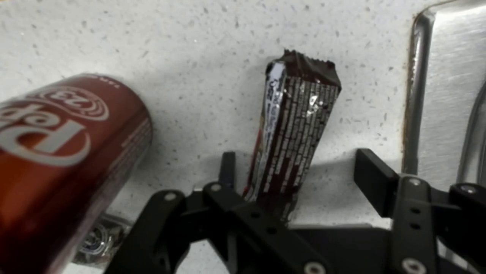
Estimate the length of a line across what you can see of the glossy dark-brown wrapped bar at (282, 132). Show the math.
Real size ≈ 3.0 cm
Opposite edges: (259, 124), (317, 146)
Size in pixels = √((317 − 259)² + (146 − 124)²) = 62 px
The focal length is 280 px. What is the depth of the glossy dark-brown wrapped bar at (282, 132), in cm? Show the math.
Depth = focal length × real size ÷ size in pixels = 280 × 3.0 ÷ 62 = 13.5 cm
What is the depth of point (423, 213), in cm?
9.0
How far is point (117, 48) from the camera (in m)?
0.141
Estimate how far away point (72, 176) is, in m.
0.086
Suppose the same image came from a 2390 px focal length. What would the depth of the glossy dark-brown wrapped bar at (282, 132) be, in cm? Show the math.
Depth = focal length × real size ÷ size in pixels = 2390 × 3.0 ÷ 62 = 115.6 cm
